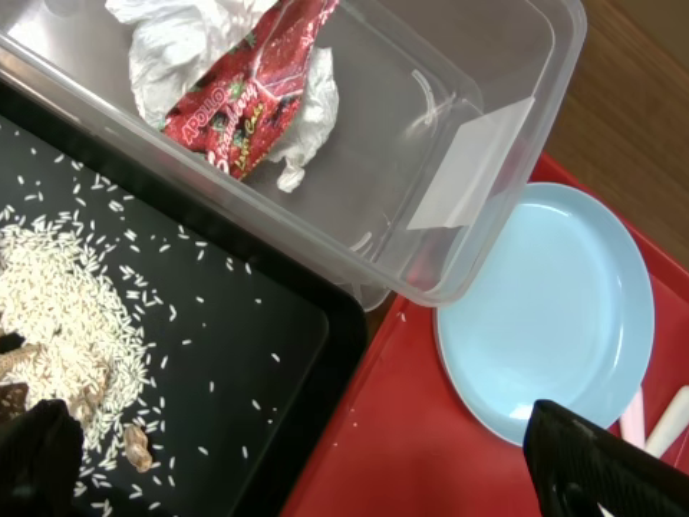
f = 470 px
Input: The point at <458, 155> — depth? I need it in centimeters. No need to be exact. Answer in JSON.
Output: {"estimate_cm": 29}
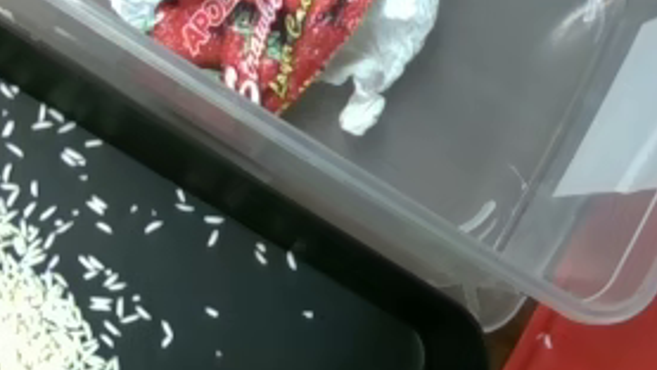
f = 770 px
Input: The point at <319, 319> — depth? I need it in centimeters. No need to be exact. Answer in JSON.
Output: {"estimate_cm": 29}
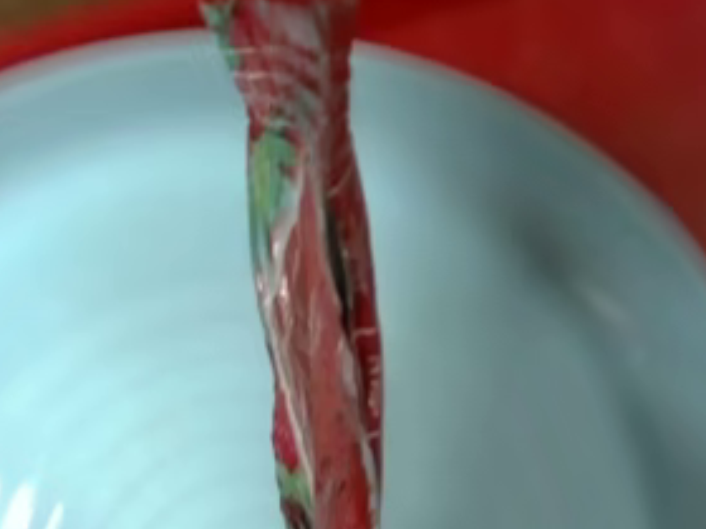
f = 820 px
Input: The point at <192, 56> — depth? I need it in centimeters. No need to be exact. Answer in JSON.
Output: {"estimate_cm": 12}
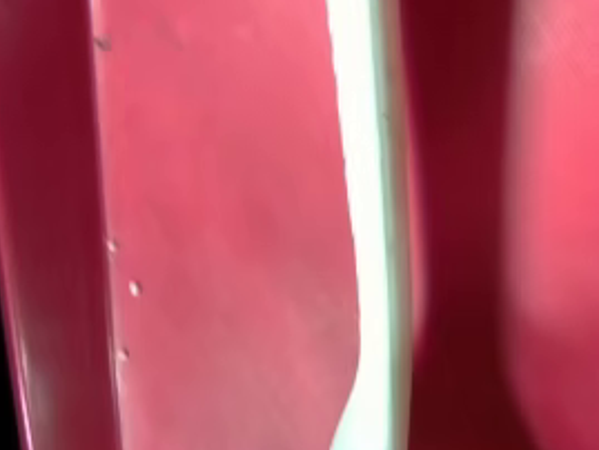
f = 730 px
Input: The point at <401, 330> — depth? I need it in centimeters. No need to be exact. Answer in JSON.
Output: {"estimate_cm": 9}
